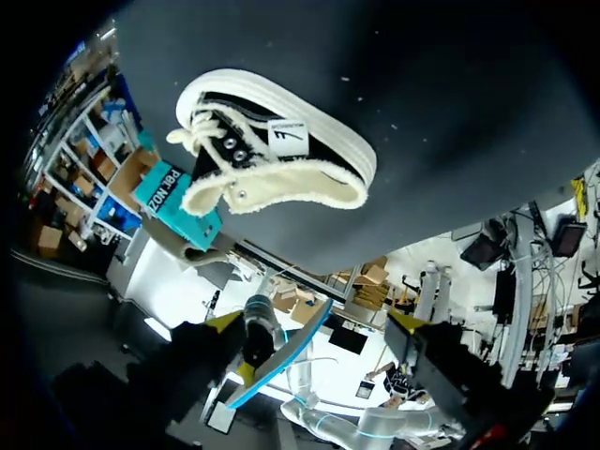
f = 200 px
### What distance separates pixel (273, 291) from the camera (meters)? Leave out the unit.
1.74

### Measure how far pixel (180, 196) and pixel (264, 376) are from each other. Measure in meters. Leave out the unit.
0.50

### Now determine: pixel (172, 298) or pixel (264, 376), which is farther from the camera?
pixel (172, 298)

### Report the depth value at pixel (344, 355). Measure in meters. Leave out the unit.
3.00

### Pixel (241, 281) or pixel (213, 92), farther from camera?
pixel (241, 281)

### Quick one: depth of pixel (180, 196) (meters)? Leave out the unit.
0.45

